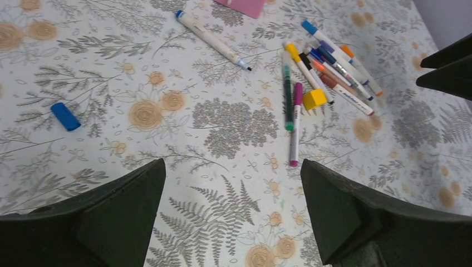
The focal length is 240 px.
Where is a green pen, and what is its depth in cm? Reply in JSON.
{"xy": [285, 55], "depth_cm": 41.2}
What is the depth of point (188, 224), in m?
0.287
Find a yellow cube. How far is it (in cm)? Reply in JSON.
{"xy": [315, 99], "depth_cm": 38.0}
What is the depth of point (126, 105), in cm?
30.2
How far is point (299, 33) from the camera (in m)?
0.447
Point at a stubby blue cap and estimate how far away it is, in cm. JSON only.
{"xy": [71, 123], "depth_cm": 26.6}
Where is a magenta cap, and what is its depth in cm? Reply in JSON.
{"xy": [299, 86], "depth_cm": 39.6}
